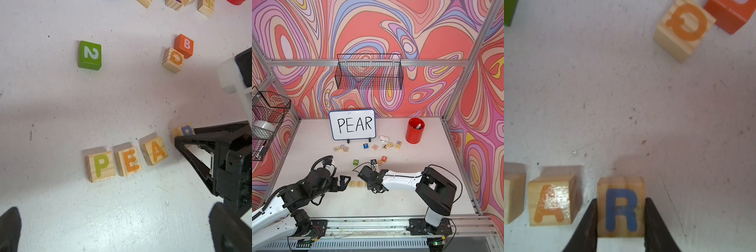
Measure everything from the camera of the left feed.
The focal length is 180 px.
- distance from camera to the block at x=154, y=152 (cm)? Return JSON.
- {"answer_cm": 25.3}
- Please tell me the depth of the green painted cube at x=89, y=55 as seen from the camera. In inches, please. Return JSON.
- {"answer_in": 9.1}
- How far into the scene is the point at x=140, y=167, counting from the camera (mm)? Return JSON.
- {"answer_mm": 240}
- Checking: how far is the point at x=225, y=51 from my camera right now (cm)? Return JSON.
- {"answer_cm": 39.4}
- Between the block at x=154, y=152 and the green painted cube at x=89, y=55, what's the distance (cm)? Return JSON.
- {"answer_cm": 14.9}
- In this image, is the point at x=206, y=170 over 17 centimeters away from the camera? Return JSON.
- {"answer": true}
